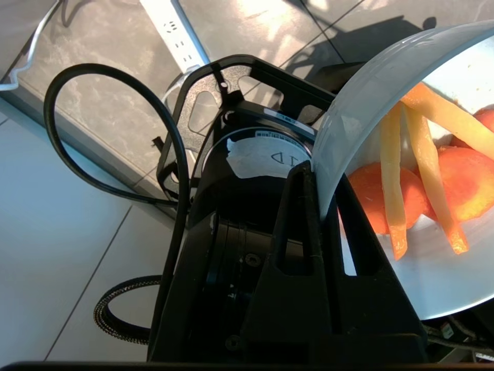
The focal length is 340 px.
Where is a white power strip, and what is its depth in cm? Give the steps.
Pixel: (175, 36)
Opposite edges: (162, 38), (188, 22)
Apparent span = sqrt((188 - 162)^2 + (38 - 22)^2) = 31 px
Real span ≈ 6.3 cm
Distance = focal length * real span / apparent span = 340 * 6.3 / 31 = 69.1 cm
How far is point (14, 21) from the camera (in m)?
0.518
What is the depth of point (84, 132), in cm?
87.4
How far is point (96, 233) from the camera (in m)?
0.778
